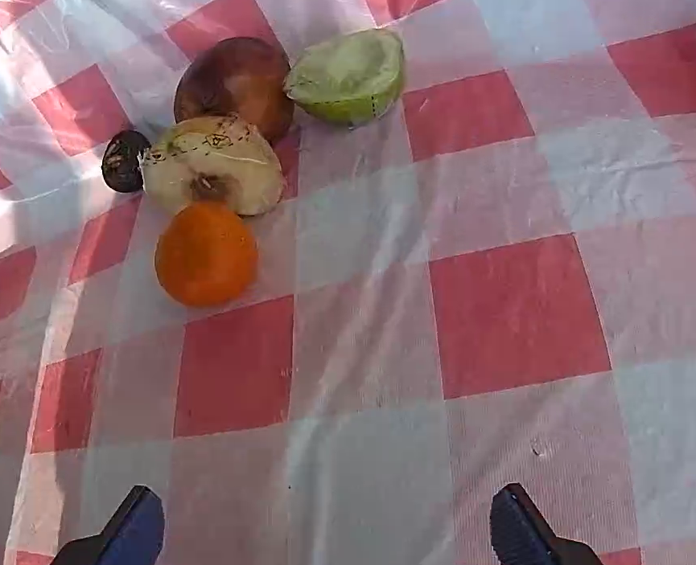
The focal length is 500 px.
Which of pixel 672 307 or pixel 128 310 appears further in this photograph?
pixel 128 310

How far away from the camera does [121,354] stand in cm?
23.1

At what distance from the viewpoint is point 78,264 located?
0.961 ft

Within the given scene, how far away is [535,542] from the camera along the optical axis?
0.268 ft

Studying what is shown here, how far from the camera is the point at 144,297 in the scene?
0.801 ft

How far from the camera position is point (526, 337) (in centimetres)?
15.8

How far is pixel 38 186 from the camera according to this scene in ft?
1.03

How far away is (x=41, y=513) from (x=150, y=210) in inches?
7.35

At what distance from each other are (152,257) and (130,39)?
13.9 cm

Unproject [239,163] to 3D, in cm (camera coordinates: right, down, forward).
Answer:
(-4.6, -5.2, 20.6)

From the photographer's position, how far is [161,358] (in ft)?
0.71

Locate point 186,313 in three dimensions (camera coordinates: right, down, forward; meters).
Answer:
(-0.076, 0.013, 0.225)

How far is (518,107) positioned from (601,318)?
0.376 feet

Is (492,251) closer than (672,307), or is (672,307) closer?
(672,307)

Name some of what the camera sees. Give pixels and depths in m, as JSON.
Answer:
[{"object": "small dark fruit", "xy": [124, 161], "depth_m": 0.287}, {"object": "cut pale half fruit", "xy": [214, 165], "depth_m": 0.205}, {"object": "dark red round fruit", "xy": [234, 81], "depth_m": 0.221}, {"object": "green half fruit", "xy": [349, 77], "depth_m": 0.221}]

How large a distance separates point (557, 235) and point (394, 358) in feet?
0.25

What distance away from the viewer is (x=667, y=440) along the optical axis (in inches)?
4.81

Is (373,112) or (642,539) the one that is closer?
(642,539)
